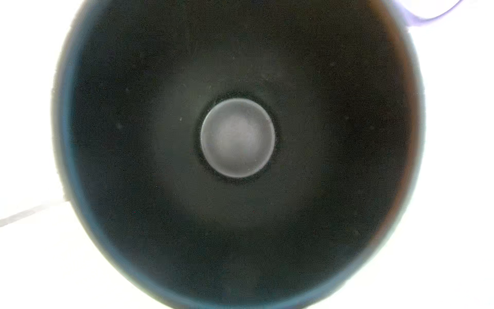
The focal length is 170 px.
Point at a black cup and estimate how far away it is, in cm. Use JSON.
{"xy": [244, 252], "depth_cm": 8.5}
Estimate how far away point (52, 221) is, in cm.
13.5
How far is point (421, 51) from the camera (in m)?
0.178
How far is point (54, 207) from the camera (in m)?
0.133
